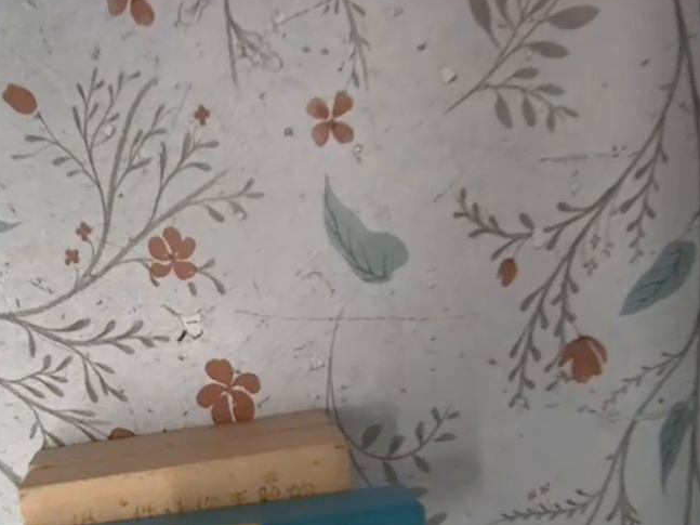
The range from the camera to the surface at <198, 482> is 15.5 cm.
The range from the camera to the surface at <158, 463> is 15.5 cm.
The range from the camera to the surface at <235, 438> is 17.0 cm.
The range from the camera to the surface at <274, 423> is 18.1 cm.
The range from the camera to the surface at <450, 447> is 19.9 cm.
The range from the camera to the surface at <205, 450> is 16.2 cm.
